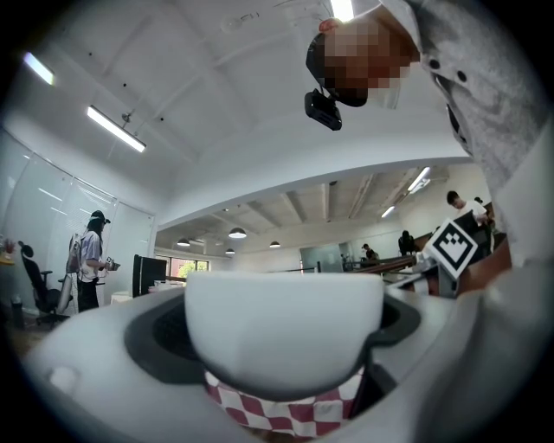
(1) Say whether pixel (164, 280) is located less than 2 feet from the camera that shot this. Reply YES or NO.
Solution: NO.
(2) From the camera's point of view, is pixel (228, 152) more than 10 feet away? Reply YES or NO.
Solution: NO.
(3) Length of the straight line joining pixel (228, 152) and pixel (239, 197)?
Solution: ~4 feet.
(4) How far off is pixel (341, 161) from whoever took this picture?
Solution: ~5 feet.
(5) Need depth of pixel (239, 197) from the camera.
Solution: ~6 feet.
(6) What's the distance to pixel (190, 141) from the camera position?
Solution: ~7 feet.
(7) Find the depth of pixel (204, 163).
Solution: ~8 feet.
